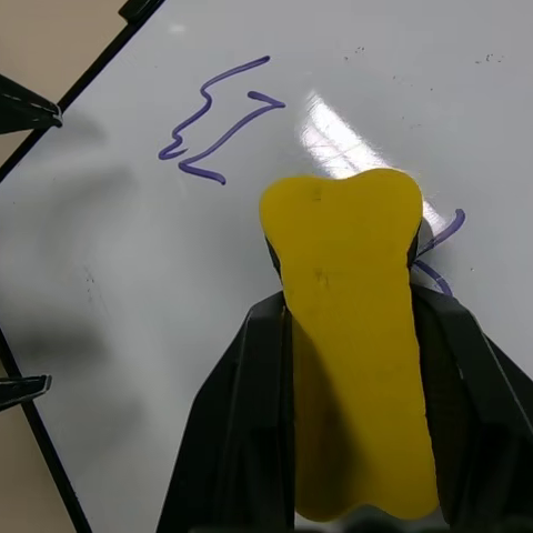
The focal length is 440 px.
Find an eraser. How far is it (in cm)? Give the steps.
Pixel: (351, 333)
Edge pixels: (339, 179), (357, 506)
Size in the image = √((357 - 339)² + (506 - 179)²) = 327 px
Real size ≈ 6.5 cm
Distance from the camera = focal length × real size / size in the image = 440 × 6.5 / 327 = 8.7 cm
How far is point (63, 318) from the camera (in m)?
0.147
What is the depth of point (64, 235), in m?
0.152
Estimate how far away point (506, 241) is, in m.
0.110
